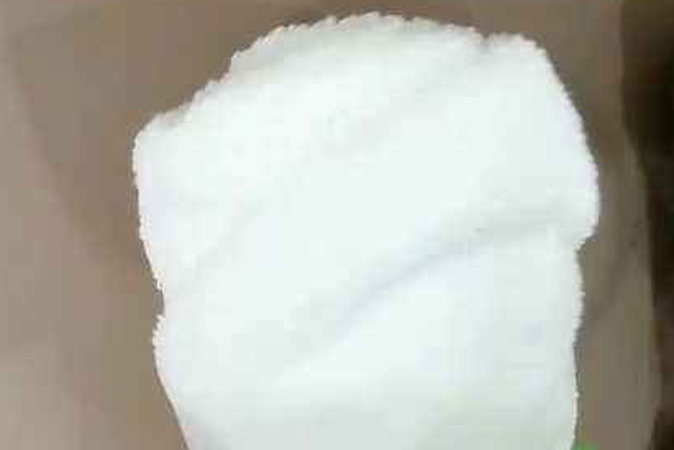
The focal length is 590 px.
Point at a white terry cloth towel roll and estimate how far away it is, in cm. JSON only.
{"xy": [368, 204], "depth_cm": 7.6}
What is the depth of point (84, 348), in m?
0.147
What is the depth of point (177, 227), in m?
0.081
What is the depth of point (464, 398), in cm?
9.0
